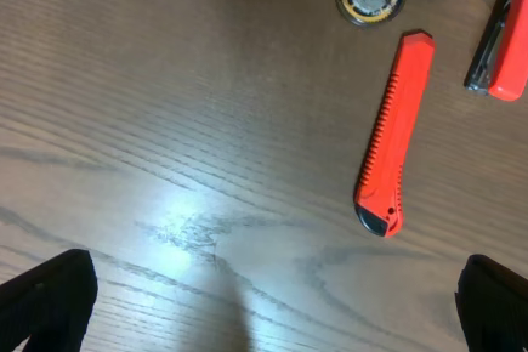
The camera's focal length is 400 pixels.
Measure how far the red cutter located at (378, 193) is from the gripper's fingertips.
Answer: Around 0.202 metres to the red cutter located at (378, 193).
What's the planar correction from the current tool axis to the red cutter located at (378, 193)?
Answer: To line the gripper up with the red cutter located at (378, 193) in its own frame, it should move 0.075 metres to the right and 0.090 metres down.
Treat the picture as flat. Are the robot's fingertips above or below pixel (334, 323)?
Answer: The robot's fingertips appear above pixel (334, 323) in the picture.
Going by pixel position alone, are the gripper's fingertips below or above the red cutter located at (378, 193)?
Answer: The gripper's fingertips appear below the red cutter located at (378, 193) in the 2D image.
